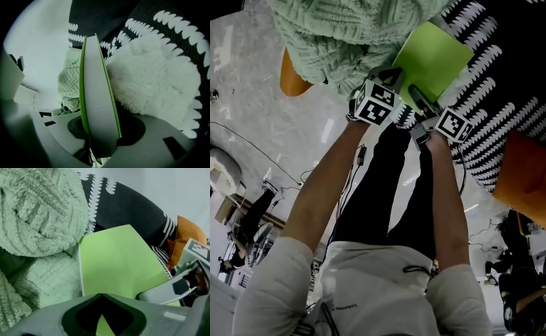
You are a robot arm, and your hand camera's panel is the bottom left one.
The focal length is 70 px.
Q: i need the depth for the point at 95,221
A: Approximately 32.4 centimeters.
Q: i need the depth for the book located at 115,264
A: Approximately 13.5 centimeters.
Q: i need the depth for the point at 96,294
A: Approximately 9.3 centimeters.
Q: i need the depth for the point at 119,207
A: Approximately 32.4 centimeters.
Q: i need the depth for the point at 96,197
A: Approximately 27.3 centimeters.
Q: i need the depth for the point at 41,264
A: Approximately 9.6 centimeters.
